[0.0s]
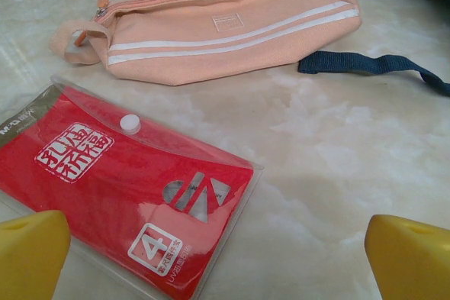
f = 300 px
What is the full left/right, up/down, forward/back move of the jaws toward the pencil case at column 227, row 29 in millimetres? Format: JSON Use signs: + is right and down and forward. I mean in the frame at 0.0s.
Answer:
{"right_mm": 8, "down_mm": -30, "forward_mm": 185}
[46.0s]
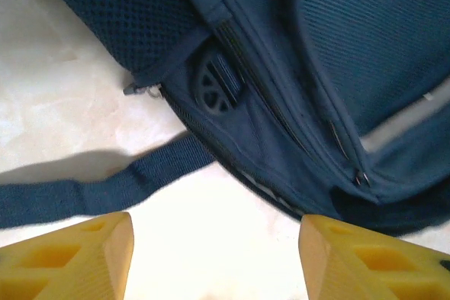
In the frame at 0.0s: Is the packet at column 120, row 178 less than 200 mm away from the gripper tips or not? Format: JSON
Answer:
{"result": true}
